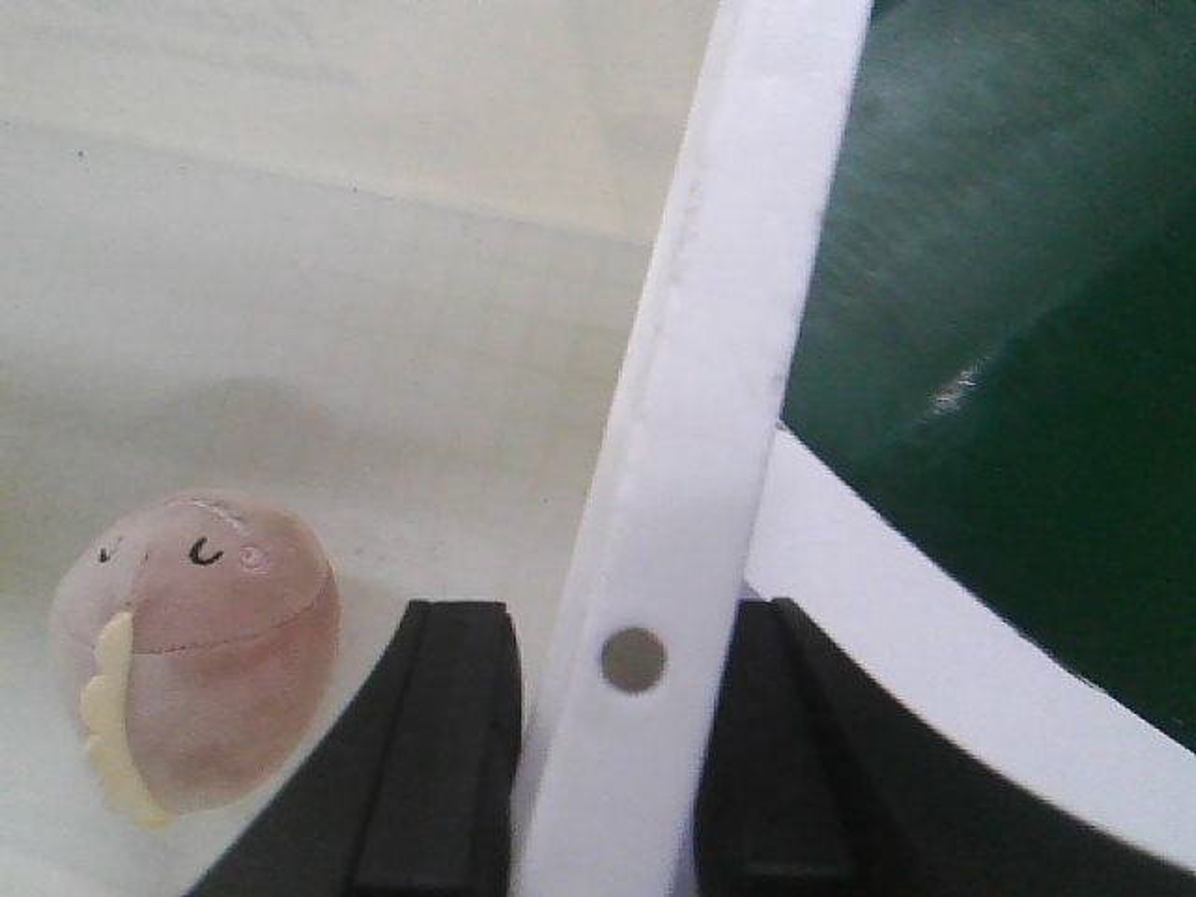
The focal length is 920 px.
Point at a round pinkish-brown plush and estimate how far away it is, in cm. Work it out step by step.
Position in the image: (197, 645)
Endpoints: (145, 509), (258, 779)
Apparent size = sqrt((258 - 145)^2 + (779 - 509)^2) = 293 px
Real size: about 8.4 cm
Distance = focal length * real size / apparent size = 920 * 8.4 / 293 = 26.4 cm
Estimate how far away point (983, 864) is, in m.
0.063
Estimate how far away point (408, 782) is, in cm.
7.7
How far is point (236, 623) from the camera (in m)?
0.252
